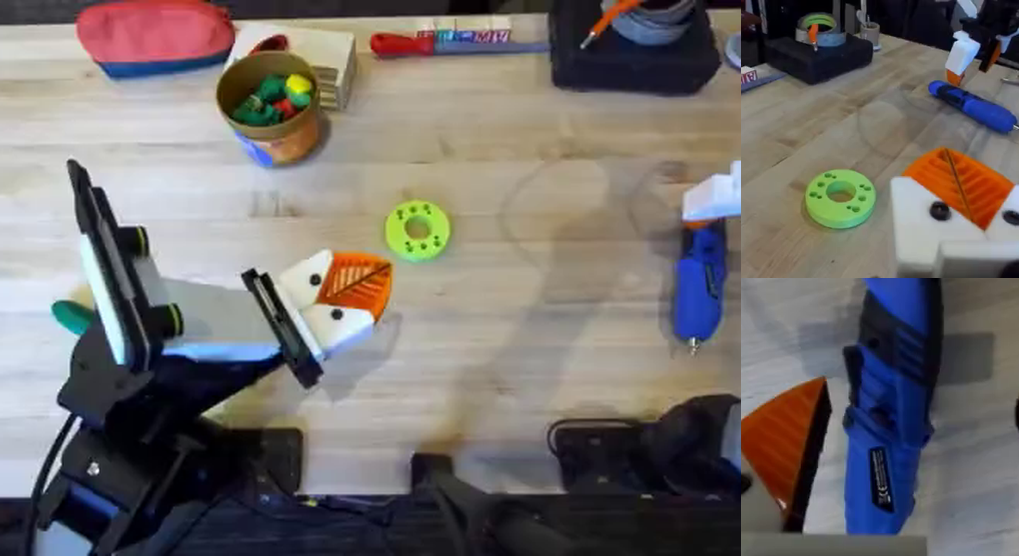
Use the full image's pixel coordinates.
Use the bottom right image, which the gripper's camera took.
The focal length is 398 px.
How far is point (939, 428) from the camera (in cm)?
28.1
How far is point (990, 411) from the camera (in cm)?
27.7
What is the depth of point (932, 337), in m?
0.216
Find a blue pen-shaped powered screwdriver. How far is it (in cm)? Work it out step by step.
Pixel: (890, 405)
Edge pixels: (849, 388), (933, 394)
Span in the image = √((933 − 849)² + (394 − 388)²) = 84 px
Physical span ≈ 4.9 cm
Distance = focal length × physical span / span in the image = 398 × 4.9 / 84 = 23.2 cm
